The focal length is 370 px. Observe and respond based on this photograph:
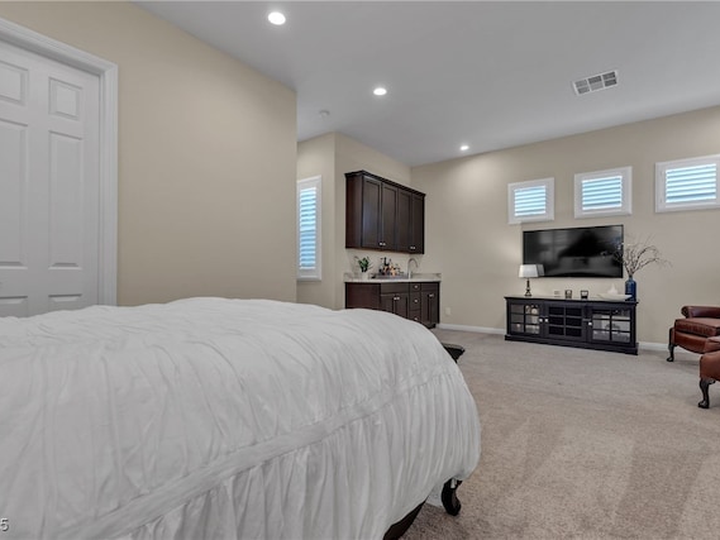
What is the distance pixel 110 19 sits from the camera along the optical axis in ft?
8.50

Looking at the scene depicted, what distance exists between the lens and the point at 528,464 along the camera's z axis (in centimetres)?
195

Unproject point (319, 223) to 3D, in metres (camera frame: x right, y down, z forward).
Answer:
(-0.60, -0.68, 5.37)

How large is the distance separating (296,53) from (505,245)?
4339 millimetres

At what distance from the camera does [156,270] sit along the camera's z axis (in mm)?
2828

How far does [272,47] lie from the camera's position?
330 centimetres

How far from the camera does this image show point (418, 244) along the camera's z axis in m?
6.89

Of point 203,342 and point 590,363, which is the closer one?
point 203,342

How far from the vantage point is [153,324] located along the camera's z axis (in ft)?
3.95

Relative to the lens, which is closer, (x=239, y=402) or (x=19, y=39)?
(x=239, y=402)

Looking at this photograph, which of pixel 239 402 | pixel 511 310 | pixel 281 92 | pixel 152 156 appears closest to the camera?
pixel 239 402

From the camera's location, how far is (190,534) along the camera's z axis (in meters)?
0.63

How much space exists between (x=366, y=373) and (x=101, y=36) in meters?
3.06

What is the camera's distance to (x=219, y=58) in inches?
130

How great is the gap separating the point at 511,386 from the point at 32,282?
3.68 meters

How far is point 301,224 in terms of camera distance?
221 inches

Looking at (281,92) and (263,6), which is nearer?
(263,6)

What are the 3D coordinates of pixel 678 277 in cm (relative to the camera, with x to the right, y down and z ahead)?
(403, 10, 495)

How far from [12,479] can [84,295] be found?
247 cm

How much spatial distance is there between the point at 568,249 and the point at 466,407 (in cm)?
502

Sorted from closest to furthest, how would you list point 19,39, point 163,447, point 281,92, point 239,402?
point 163,447 < point 239,402 < point 19,39 < point 281,92

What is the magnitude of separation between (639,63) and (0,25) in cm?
510

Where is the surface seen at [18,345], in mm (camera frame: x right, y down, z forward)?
(-805, 179, 838)
